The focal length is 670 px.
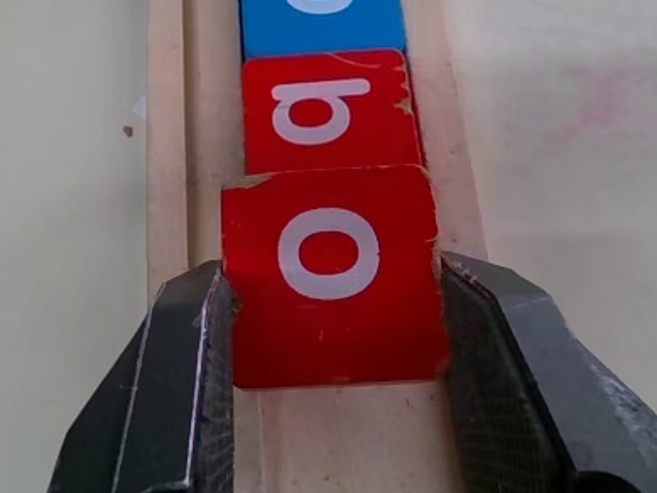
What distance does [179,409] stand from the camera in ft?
0.213

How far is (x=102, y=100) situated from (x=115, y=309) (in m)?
0.043

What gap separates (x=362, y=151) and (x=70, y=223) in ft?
0.181

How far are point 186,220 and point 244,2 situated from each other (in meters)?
0.045

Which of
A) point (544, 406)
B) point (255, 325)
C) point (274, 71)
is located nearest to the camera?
point (544, 406)

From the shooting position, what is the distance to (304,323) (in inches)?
3.78

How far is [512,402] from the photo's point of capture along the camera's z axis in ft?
0.231

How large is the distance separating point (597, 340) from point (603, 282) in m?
0.010

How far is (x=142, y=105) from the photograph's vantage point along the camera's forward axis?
128 mm

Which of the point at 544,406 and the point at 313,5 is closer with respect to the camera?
the point at 544,406

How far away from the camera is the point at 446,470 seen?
0.356 ft

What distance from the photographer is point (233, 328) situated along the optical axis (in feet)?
0.314

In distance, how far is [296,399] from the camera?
0.361ft

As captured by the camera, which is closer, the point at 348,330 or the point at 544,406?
the point at 544,406

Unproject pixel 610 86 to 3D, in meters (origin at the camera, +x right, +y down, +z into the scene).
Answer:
(0.054, -0.031, 0.132)

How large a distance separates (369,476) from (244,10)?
0.288ft

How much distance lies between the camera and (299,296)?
97mm

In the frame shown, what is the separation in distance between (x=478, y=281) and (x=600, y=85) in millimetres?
65

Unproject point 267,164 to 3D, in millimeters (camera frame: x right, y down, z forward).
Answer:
(-11, -15, 118)

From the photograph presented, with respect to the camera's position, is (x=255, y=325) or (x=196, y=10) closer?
(x=255, y=325)

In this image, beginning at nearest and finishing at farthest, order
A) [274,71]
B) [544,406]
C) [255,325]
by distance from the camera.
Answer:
1. [544,406]
2. [255,325]
3. [274,71]

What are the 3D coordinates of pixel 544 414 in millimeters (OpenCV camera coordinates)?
(21, 16, 66)

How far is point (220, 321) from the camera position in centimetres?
8.5
